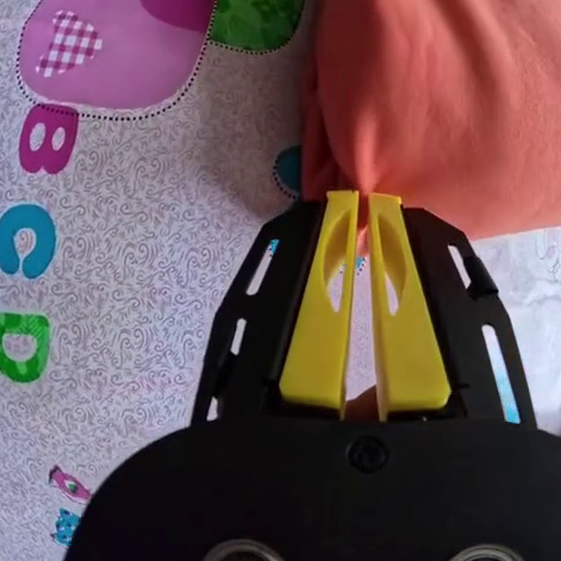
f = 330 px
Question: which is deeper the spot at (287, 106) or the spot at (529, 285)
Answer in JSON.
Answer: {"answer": "spot at (529, 285)"}

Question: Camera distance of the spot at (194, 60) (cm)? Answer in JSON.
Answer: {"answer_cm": 21.5}

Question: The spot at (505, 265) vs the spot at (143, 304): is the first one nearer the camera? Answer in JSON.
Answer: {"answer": false}

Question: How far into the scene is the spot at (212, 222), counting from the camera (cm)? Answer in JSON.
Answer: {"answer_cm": 23.9}

